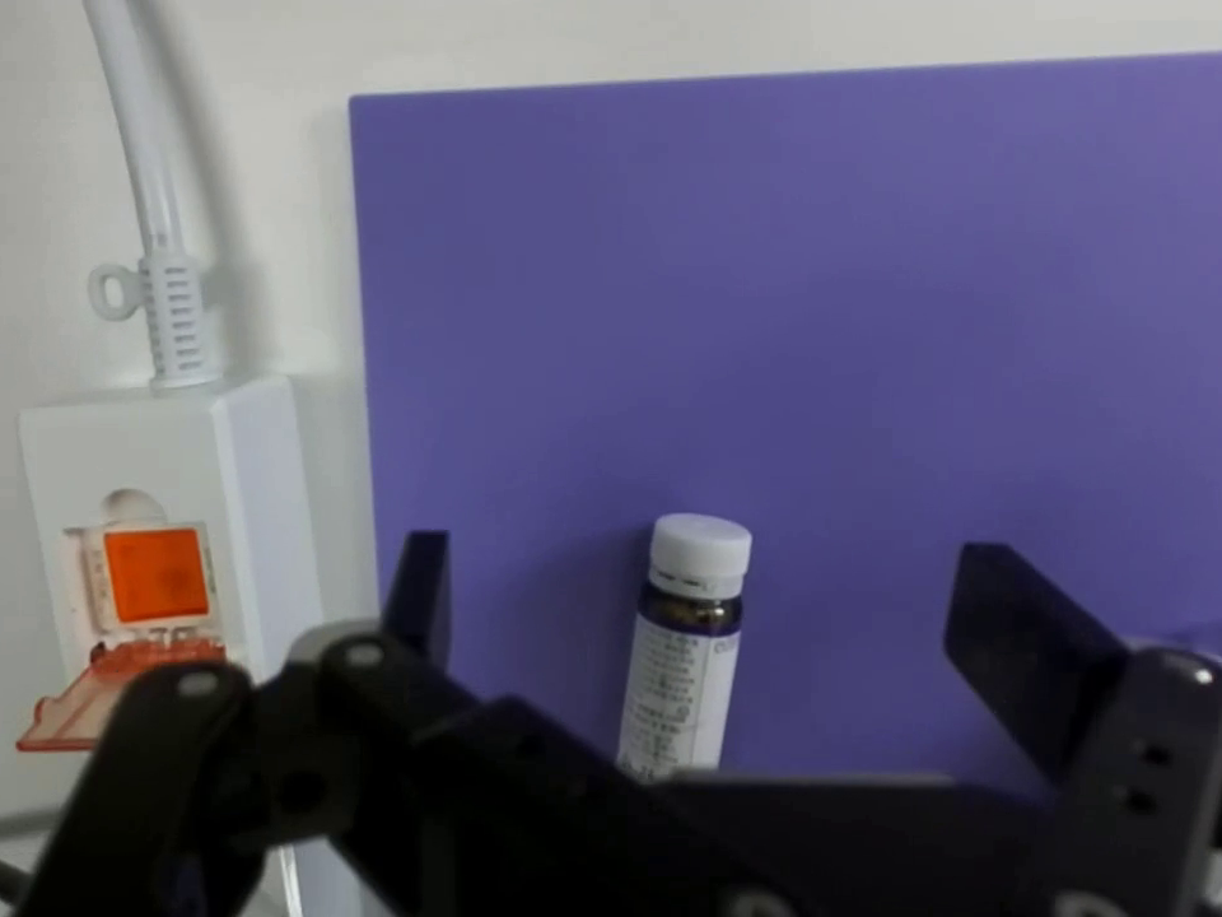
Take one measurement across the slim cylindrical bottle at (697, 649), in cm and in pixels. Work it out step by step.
Actual size ≈ 2.3 cm
Edges: (633, 640), (737, 656)
Size in the image = √((737 − 633)² + (656 − 640)²) = 105 px
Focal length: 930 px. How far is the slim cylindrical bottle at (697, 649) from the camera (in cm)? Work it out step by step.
Depth = focal length × actual size ÷ size in the image = 930 × 2.3 ÷ 105 = 20.4 cm
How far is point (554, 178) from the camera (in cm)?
21.1
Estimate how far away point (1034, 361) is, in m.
0.208
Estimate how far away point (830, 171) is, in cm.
20.4
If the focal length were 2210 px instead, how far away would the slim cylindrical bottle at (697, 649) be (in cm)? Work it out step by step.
Depth = focal length × actual size ÷ size in the image = 2210 × 2.3 ÷ 105 = 48.4 cm
